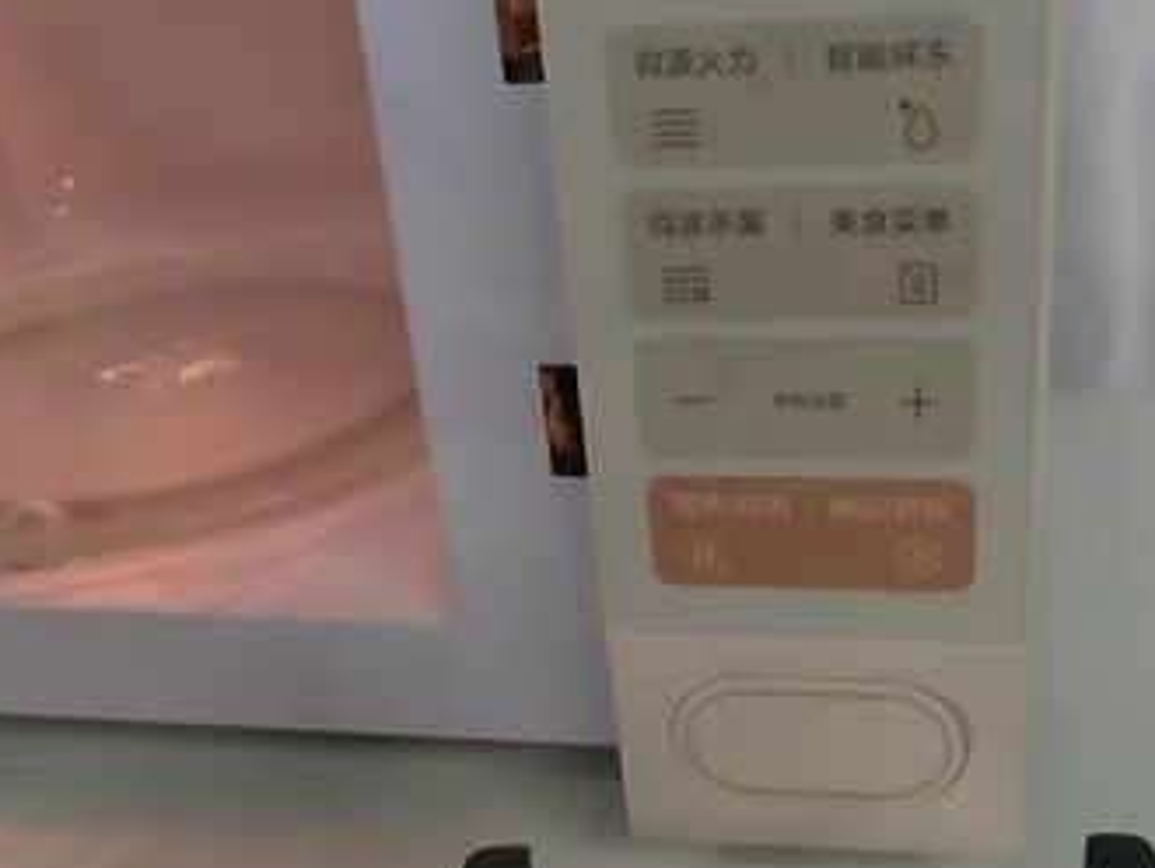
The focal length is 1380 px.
Q1. What depth would a depth sensor at the camera report for the button, in mm?
A1. ~267 mm.

Q2. real length of the button, in mm?
A2. ~57 mm.

